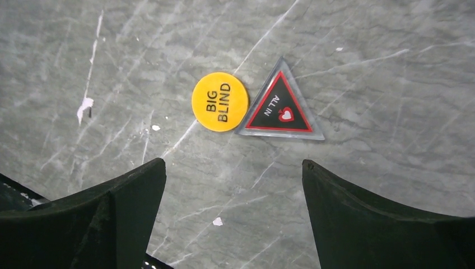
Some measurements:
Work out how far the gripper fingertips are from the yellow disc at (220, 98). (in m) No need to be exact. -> Around 0.07 m
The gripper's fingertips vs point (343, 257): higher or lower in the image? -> Higher
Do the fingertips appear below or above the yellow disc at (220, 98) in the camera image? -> Below
